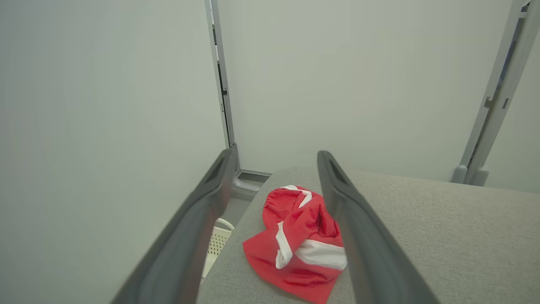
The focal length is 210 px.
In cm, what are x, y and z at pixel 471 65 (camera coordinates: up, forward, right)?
(25.9, 63.3, 65.4)

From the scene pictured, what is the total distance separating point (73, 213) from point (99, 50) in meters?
0.336

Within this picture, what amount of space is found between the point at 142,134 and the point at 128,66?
16.7 centimetres

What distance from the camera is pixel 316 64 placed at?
782 mm

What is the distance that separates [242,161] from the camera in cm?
109.3

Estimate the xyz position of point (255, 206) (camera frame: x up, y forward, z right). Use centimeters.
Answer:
(-13.6, 46.1, -3.0)

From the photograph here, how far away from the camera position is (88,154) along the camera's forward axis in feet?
1.360

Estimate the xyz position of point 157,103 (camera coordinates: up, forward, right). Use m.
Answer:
(0.116, 0.562, -0.308)

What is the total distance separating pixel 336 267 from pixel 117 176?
50.2cm

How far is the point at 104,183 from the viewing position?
1.479 feet

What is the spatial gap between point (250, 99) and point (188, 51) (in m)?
0.343

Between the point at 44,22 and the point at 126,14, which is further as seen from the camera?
the point at 126,14

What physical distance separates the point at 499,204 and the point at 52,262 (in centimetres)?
89.4

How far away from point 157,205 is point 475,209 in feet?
2.516

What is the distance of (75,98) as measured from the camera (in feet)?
1.244

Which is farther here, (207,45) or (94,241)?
(207,45)

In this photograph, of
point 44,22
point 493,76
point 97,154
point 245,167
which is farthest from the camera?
point 245,167

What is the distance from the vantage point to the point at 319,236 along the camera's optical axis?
0.281 meters

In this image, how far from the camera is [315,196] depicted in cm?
39.9

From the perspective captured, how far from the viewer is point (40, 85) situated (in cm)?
32.6

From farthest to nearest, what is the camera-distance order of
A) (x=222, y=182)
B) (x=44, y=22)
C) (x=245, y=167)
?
(x=245, y=167) > (x=44, y=22) > (x=222, y=182)

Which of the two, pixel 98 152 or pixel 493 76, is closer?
pixel 98 152

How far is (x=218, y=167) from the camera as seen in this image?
92 mm
